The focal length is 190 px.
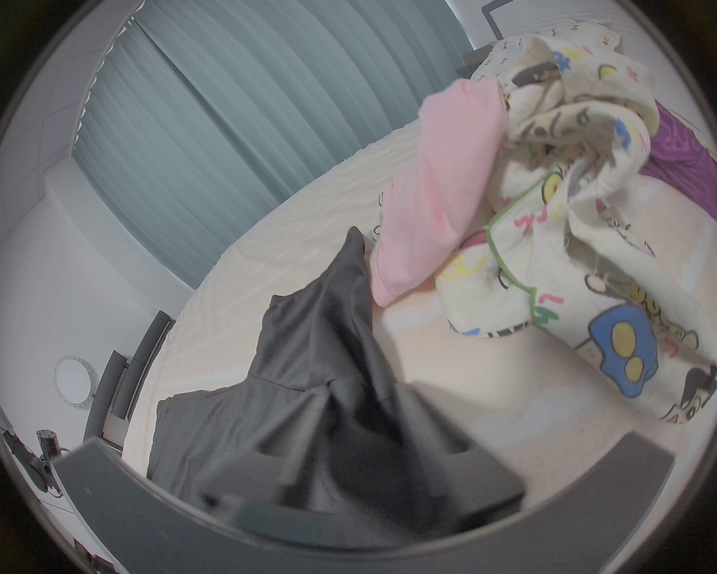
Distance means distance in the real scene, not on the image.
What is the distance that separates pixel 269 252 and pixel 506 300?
1.387 ft

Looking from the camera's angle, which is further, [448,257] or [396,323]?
[396,323]

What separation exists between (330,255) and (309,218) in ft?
0.699

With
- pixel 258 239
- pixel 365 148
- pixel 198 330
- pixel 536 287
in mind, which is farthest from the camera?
pixel 365 148

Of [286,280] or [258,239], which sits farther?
[258,239]

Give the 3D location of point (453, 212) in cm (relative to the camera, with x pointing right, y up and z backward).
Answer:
(4.4, 3.5, -8.1)

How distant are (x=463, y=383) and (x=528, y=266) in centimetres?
6.3

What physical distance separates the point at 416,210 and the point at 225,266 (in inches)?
31.79

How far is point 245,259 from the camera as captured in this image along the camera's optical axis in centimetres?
51.3

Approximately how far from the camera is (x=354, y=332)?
13.5 cm

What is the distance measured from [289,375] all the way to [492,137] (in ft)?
0.672

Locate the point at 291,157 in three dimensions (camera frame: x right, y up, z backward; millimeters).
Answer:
(-429, 837, -1070)

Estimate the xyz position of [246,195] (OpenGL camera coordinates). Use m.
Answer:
(-0.828, 0.679, -1.227)

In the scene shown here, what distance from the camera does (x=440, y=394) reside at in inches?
3.27

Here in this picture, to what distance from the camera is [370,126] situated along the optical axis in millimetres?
956

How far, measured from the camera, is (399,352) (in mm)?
110

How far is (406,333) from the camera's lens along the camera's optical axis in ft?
0.377

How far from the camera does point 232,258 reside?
2.305 ft

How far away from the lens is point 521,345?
7.4 centimetres

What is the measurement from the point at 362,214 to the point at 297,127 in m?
1.165

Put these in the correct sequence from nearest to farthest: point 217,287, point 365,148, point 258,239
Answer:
point 217,287 → point 258,239 → point 365,148

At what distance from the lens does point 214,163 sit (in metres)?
1.030

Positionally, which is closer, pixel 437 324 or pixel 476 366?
pixel 476 366
